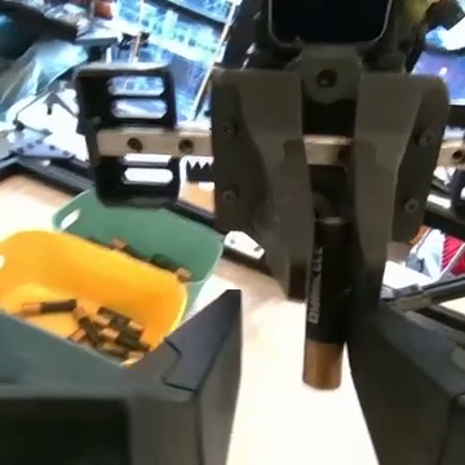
If the dark battery at (324,304) is the target, which direction of camera turn would worsen the aim, left or right?

left

Is the dark battery at (324,304) closer to the image's right edge than to its left edge?

yes

Is the yellow tray at (74,291) closer to the left or right edge of the photo?

left

